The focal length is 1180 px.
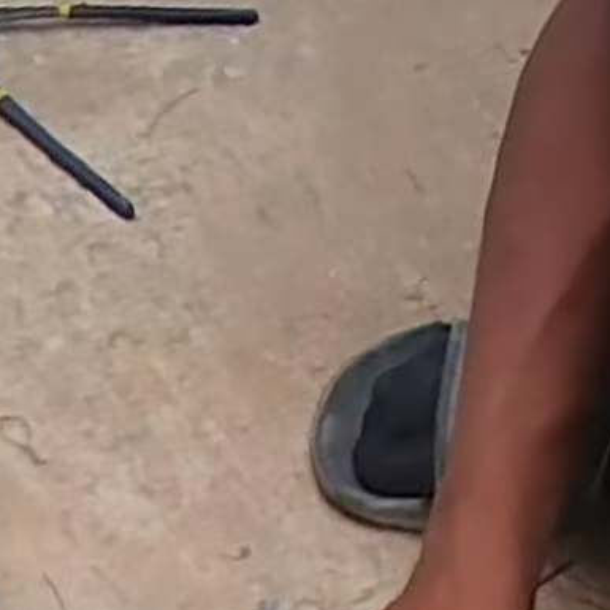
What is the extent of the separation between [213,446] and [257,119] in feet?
0.748

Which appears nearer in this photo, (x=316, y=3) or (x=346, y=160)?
(x=346, y=160)

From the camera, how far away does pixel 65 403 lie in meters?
0.634

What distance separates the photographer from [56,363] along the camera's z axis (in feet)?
2.127

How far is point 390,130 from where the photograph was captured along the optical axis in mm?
736

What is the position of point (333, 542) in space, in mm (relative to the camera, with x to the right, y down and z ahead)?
(14, 118, 592)

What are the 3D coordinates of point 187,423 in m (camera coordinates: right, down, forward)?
(-0.061, 0.062, 0.626)

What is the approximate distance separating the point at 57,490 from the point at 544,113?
33.1cm

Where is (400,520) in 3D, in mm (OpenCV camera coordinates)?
(47, 106, 585)

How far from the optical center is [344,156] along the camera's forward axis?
727 millimetres

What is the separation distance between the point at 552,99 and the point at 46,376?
0.350 meters

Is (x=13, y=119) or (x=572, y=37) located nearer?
(x=572, y=37)

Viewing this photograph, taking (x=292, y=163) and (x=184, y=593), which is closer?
(x=184, y=593)

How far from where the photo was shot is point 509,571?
1.216ft

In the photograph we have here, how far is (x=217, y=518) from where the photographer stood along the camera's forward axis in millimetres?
598

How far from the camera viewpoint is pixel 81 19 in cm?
79.6

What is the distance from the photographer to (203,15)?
791mm

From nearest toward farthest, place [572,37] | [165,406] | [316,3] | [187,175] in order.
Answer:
[572,37] < [165,406] < [187,175] < [316,3]

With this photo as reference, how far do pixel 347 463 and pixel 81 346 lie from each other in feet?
0.547

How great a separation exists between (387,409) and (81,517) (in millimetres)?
160

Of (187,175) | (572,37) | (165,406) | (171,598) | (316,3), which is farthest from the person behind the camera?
(316,3)

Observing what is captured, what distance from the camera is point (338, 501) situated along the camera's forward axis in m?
0.599

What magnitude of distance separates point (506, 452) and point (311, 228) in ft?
1.096
